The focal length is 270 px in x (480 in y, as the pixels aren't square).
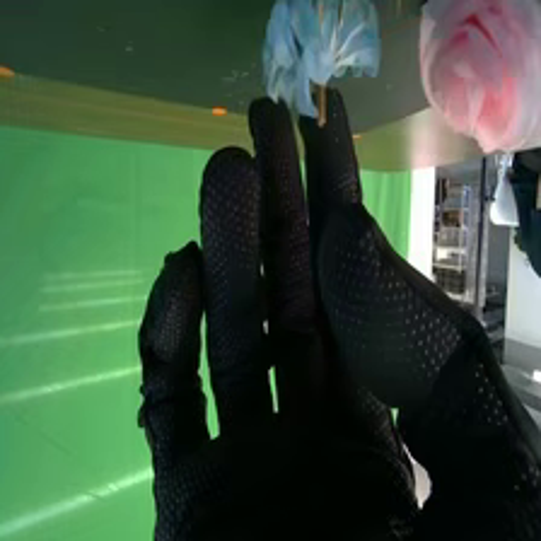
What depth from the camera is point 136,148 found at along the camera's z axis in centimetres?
35.0

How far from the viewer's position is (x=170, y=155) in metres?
0.374

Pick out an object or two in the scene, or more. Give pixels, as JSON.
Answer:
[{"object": "pale blue flower", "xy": [320, 49]}, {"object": "pink flower", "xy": [484, 66]}]
